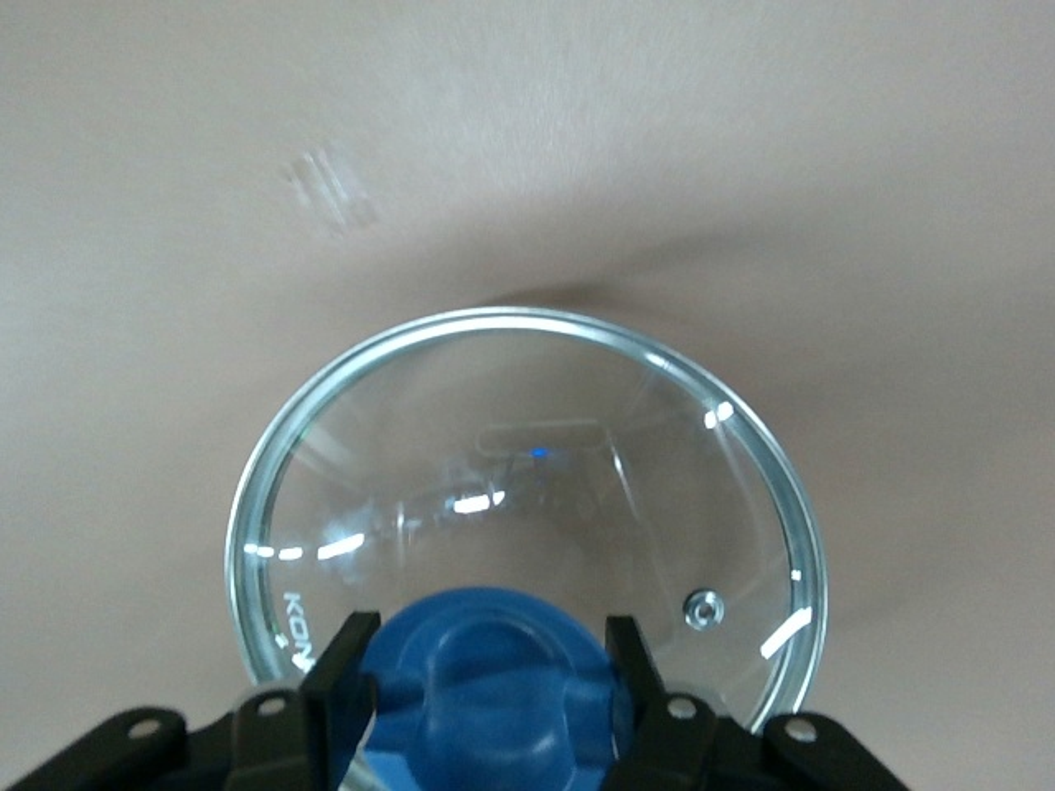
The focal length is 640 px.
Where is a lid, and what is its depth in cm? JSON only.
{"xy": [544, 454], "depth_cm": 23.1}
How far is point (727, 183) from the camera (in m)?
0.212
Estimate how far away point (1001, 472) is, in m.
0.241
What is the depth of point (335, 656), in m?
0.134
